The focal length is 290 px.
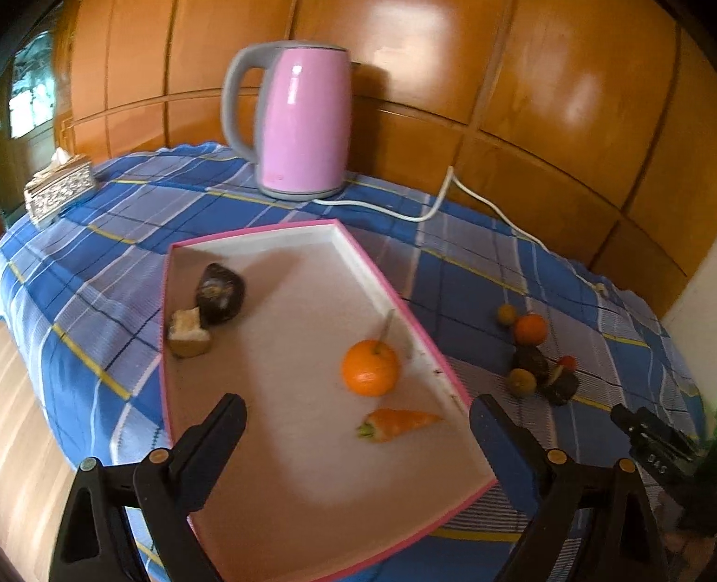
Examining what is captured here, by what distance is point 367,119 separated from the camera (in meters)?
0.481

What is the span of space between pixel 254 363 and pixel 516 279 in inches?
14.37

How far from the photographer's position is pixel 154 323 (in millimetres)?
205

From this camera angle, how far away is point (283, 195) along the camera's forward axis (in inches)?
15.55

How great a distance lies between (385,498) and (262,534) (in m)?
0.079

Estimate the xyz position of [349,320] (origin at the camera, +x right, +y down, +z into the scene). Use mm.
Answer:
(-7, 26, 247)

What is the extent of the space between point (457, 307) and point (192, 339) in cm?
25.7

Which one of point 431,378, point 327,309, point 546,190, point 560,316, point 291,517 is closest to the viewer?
point 291,517

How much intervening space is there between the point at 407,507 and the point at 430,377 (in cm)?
9.8

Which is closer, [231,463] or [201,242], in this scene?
[231,463]

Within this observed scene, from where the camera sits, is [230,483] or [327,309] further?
[327,309]

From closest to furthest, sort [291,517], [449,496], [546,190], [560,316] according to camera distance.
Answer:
[291,517]
[449,496]
[560,316]
[546,190]

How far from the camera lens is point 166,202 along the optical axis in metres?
0.370

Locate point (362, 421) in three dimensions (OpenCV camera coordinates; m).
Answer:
(0.003, 0.084, 0.171)

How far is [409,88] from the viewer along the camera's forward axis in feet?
1.388

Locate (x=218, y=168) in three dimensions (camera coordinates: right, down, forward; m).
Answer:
(-0.276, -0.250, 0.484)

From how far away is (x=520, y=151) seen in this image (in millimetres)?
432

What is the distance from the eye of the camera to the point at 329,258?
307 mm

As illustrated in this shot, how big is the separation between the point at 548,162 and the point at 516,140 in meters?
0.078

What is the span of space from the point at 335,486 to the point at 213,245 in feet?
0.816

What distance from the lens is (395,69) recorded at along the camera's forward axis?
404 mm

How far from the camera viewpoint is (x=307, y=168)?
376 mm

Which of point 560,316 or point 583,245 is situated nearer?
point 560,316
